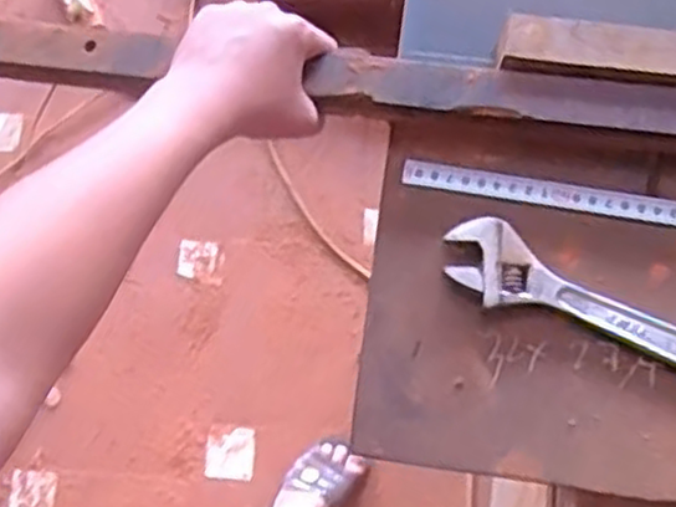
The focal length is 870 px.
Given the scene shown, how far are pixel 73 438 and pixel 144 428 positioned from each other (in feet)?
0.36

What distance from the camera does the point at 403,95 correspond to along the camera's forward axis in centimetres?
55.7

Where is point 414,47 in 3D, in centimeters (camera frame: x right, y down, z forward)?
(5.2, -14.1, 60.4)

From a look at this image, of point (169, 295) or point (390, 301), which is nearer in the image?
point (390, 301)

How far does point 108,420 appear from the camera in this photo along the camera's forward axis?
1.36 metres

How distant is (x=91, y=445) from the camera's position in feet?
4.41

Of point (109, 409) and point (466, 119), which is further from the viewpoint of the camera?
point (109, 409)

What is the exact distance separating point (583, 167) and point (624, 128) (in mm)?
35

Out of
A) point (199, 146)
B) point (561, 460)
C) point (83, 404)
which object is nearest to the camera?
point (199, 146)

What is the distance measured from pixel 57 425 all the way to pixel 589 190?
1.04 meters

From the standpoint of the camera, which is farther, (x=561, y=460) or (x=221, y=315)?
(x=221, y=315)

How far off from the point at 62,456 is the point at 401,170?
38.32 inches

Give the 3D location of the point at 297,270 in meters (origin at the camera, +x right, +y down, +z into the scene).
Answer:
(-0.068, 0.028, 1.428)

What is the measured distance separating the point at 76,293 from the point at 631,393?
0.34 metres

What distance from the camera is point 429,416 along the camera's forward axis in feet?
1.71

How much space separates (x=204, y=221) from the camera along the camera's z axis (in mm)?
1472

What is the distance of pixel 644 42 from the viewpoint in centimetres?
56.3

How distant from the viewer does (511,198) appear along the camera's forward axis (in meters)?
0.57

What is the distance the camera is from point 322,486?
50.67 inches

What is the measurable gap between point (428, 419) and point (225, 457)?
0.87 metres

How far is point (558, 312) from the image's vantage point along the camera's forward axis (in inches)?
21.20

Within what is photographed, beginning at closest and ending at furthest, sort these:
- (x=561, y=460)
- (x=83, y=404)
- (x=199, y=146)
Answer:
(x=199, y=146), (x=561, y=460), (x=83, y=404)

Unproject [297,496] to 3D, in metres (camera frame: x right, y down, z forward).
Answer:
(-0.061, 0.360, 1.288)
